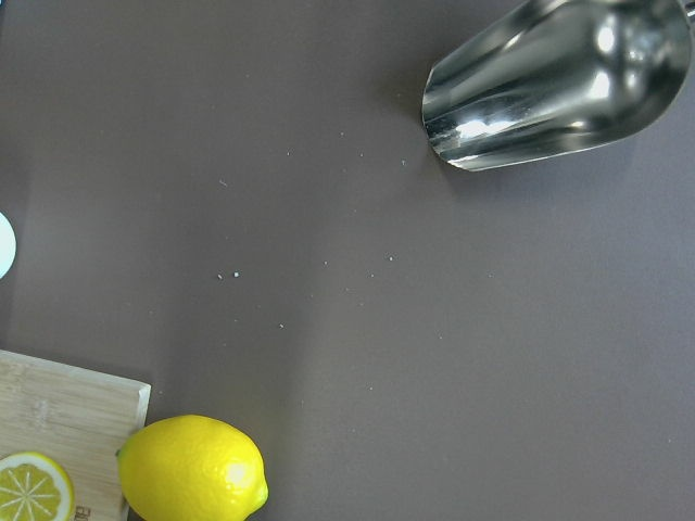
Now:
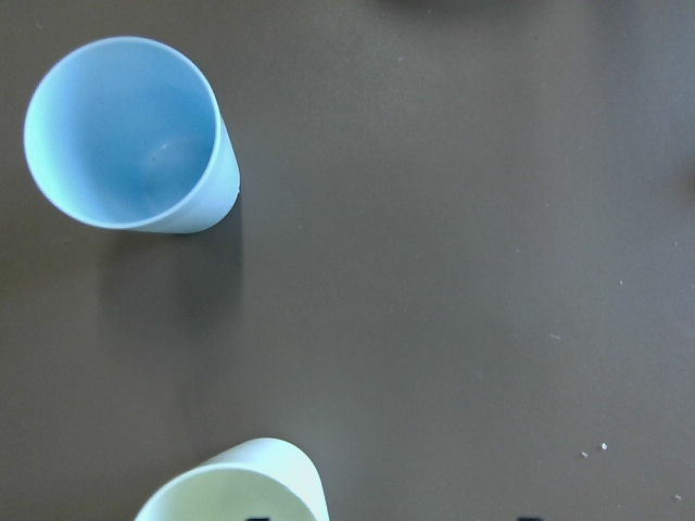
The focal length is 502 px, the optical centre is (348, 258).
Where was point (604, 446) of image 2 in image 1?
[236, 274]
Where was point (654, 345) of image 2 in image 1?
[299, 210]
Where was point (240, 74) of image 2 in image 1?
out of view
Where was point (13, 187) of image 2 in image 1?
out of view
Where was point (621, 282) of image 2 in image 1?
[288, 154]
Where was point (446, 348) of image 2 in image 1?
[137, 171]
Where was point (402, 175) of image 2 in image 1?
[138, 22]
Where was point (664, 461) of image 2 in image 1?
[279, 298]
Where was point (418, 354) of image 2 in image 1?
[115, 169]
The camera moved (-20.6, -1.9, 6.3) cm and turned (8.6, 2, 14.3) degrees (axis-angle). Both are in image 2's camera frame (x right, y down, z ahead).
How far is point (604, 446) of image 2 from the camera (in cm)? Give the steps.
Match in image 1: (236, 274)
Lens distortion: small
With the camera's turn undone = (236, 274) rotated by (-8.6, -2, -14.3) degrees = (232, 380)
Parallax in x = 232 - 604 = -372 px
Pixels from centre = 232 - 348 = -116 px
Depth = (focal length · move right - pixels from centre · move ahead) / parallax = (502 · (-20.6) - (-116) · 6.3) / (-372) = (-10341.2 - (-730.8)) / (-372) = -9610.4 / (-372) = 25.8 cm
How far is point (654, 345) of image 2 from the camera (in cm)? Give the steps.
Match in image 1: (299, 210)
Lens distortion: small
With the camera's turn undone = (299, 210) rotated by (-8.6, -2, -14.3) degrees = (280, 301)
Parallax in x = 280 - 654 = -374 px
Pixels from centre = 280 - 348 = -68 px
Depth = (focal length · move right - pixels from centre · move ahead) / parallax = (502 · (-20.6) - (-68) · 6.3) / (-374) = (-10341.2 - (-428.4)) / (-374) = -9912.8 / (-374) = 26.5 cm
